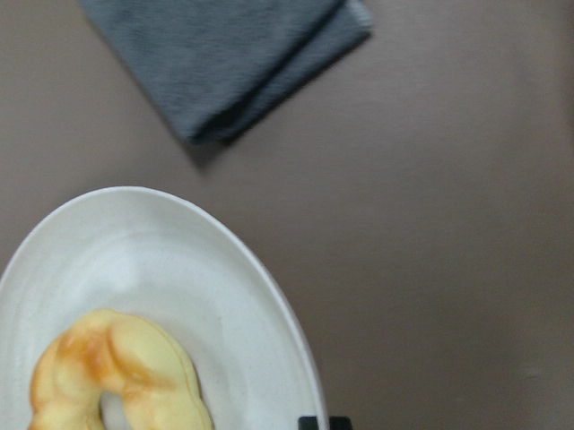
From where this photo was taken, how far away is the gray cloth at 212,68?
about 21.1 centimetres
